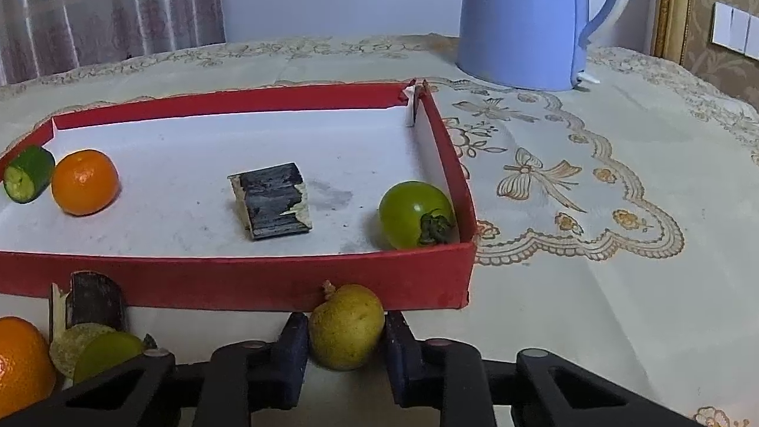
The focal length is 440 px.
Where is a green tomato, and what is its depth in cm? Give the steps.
Pixel: (417, 215)
Endpoints: (378, 219), (453, 208)
Size in pixels = √((453 - 378)² + (219 - 208)²) = 76 px
True size ≈ 3.5 cm
Depth = focal length × true size / size in pixels = 440 × 3.5 / 76 = 20.3 cm
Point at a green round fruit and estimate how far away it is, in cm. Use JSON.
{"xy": [105, 354], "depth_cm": 12.4}
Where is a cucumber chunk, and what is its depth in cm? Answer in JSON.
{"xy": [29, 174], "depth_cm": 25.3}
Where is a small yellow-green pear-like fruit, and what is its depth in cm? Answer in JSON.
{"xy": [347, 327], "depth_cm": 13.7}
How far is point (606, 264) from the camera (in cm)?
19.6
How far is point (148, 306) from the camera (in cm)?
18.2
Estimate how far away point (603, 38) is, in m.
0.812
